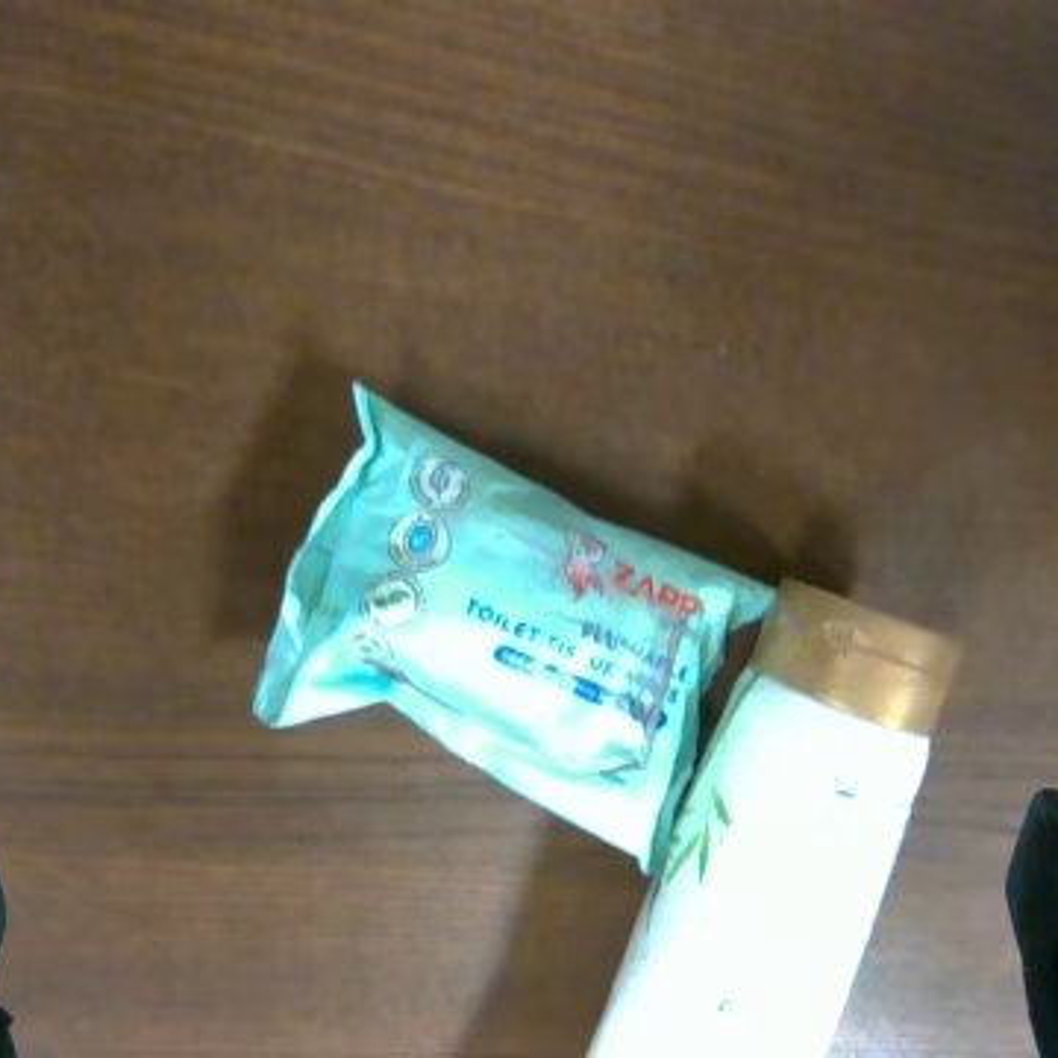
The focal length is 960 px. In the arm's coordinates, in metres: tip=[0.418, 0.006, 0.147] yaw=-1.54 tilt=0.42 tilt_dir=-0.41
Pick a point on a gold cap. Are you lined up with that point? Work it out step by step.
Gold cap: at (844, 650)
Where the gripper would land: (374, 639)
Error right in the image ≈ 0.114 m
Error up in the image ≈ -0.005 m
Image right, in the arm's axes = (cos(yaw), sin(yaw)) = (cos(-1.54), sin(-1.54)) = (0.031, -1.000)
Image up, in the arm's axes = (-sin(yaw), cos(yaw)) = (1.000, 0.031)
Move = error right * image right + error up * image up = 0.114 * (0.031, -1.000) + (-0.005) * (1.000, 0.031) = (-0.001, -0.114) m
Goal = tip + move = (0.418, 0.006) + (-0.001, -0.114) = (0.417, -0.108) m
Distance to move = sqrt((-0.001)^2 + (-0.114)^2) = 0.114 m
Lined up (within 0.02 m)? 0.114 >= 0.02, so no
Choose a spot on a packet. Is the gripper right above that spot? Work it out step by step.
Packet: at (492, 612)
Where the gripper would land: (374, 639)
Error right in the image ≈ 0.027 m
Error up in the image ≈ 0.005 m
Image right, in the arm's axes = (cos(yaw), sin(yaw)) = (cos(-1.54), sin(-1.54)) = (0.031, -1.000)
Image up, in the arm's axes = (-sin(yaw), cos(yaw)) = (1.000, 0.031)
Move = error right * image right + error up * image up = 0.027 * (0.031, -1.000) + 0.005 * (1.000, 0.031) = (0.006, -0.027) m
Goal = tip + move = (0.418, 0.006) + (0.006, -0.027) = (0.424, -0.021) m
Distance to move = sqrt(0.006^2 + (-0.027)^2) = 0.028 m
Lined up (within 0.02 m)? 0.028 >= 0.02, so no
